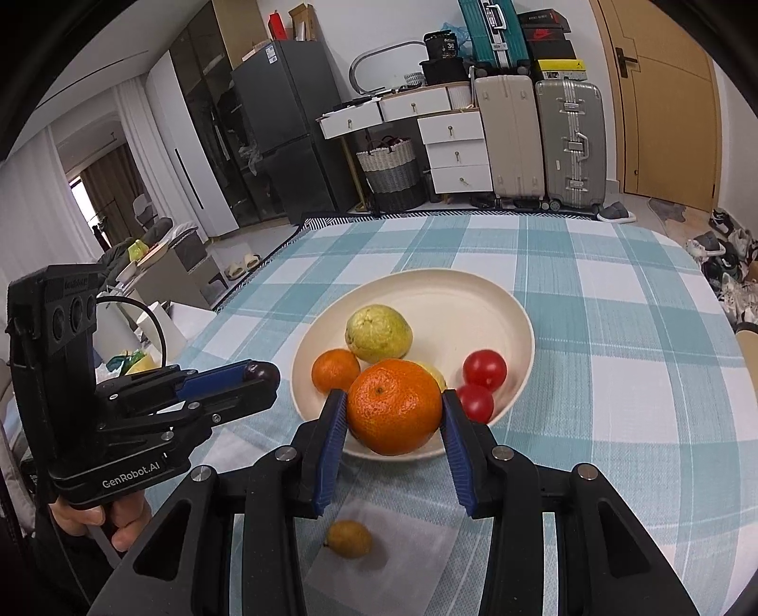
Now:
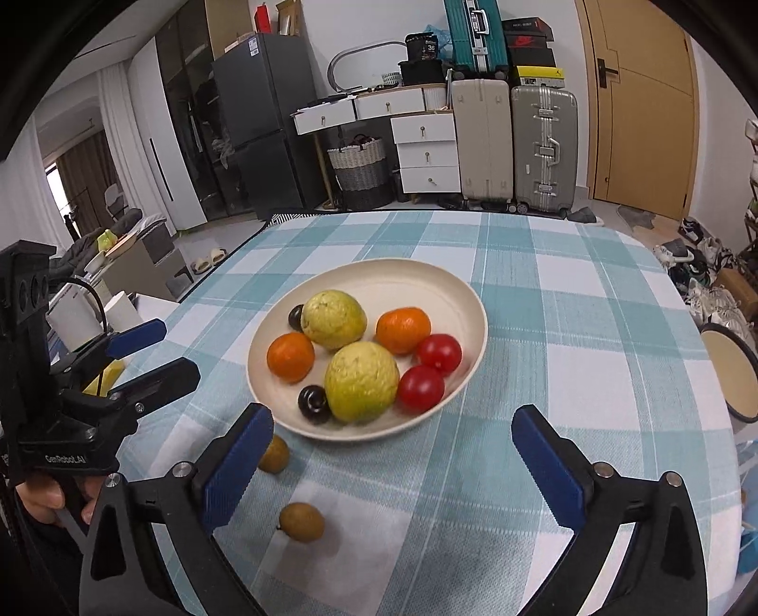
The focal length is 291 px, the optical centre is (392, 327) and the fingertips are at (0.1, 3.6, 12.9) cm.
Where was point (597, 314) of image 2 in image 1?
[639, 322]
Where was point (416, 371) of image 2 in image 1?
[466, 388]
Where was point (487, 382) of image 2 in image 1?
[534, 397]
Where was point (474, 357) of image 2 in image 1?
[522, 371]
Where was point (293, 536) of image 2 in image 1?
[340, 552]
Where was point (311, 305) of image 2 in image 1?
[356, 321]
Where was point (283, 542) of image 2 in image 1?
[329, 558]
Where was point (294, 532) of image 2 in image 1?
[341, 549]
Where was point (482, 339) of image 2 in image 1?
[530, 353]
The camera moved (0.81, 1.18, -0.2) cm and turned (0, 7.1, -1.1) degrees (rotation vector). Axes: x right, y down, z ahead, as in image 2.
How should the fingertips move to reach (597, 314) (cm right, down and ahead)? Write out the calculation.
Match in image 1: (639, 322)
Lens distortion: too large to triangulate
Estimated depth ≈ 22.4 cm
Right of the camera ≈ 19.3 cm
Down from the camera ≈ -1.2 cm
From the fingertips = (right, down, depth) − fingertips = (19.3, -1.2, 22.4) − (0.1, 3.6, 12.9) = (19.2, -4.8, 9.5) cm
Between the fingers? no
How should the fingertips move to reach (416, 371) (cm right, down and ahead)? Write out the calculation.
Match in image 1: (466, 388)
Lens distortion: too large to triangulate
Estimated depth ≈ 17.6 cm
Right of the camera = (x − centre x) × depth ÷ focal length = (416 − 392) × 17.6 ÷ 291 = 1.5 cm
Down from the camera = (y − centre y) × depth ÷ focal length = (371 − 327) × 17.6 ÷ 291 = 2.7 cm
From the fingertips = (right, down, depth) − fingertips = (1.5, 2.7, 17.6) − (0.1, 3.6, 12.9) = (1.4, -0.9, 4.7) cm
Between the fingers? no
